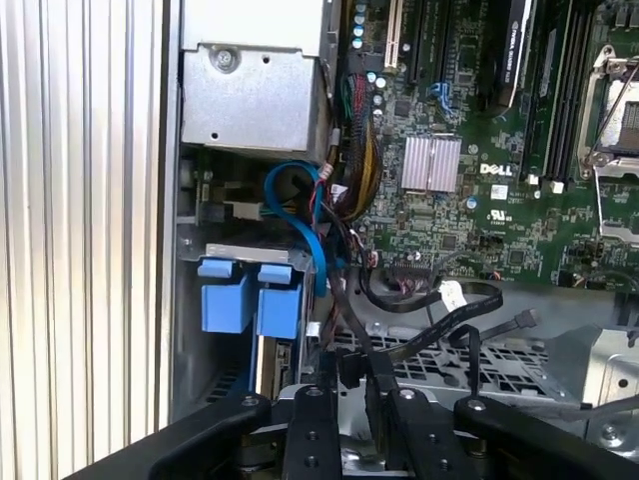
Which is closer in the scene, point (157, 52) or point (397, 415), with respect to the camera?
point (397, 415)

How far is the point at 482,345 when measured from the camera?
1.147 feet

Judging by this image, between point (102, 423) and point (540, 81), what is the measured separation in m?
0.512

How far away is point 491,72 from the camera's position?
26.6 cm

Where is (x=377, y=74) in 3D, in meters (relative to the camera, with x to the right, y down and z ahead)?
(0.046, -0.136, 0.314)

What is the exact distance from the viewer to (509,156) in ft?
1.045

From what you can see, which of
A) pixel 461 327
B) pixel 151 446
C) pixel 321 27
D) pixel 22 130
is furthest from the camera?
pixel 22 130

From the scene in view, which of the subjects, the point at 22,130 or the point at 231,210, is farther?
the point at 22,130

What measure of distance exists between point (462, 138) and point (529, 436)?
0.274 meters

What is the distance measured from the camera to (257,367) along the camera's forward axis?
0.744ft

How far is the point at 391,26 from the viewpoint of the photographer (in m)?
0.296

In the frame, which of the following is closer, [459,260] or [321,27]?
[321,27]

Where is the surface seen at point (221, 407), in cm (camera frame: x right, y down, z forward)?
(-2.6, 4.2, 10.2)

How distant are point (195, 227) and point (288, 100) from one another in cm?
8.6

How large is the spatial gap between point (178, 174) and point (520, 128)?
0.266 meters

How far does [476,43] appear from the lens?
30.7 centimetres

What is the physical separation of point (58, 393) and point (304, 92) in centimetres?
40.8

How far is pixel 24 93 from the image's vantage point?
35.8cm

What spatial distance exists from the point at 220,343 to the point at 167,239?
12.8 cm

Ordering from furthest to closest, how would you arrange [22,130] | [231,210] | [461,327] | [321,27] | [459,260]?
1. [22,130]
2. [459,260]
3. [461,327]
4. [231,210]
5. [321,27]

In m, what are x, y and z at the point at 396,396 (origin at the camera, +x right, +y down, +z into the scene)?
(0.021, 0.042, 0.110)

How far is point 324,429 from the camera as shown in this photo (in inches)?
3.56

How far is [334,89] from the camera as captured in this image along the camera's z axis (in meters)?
0.296
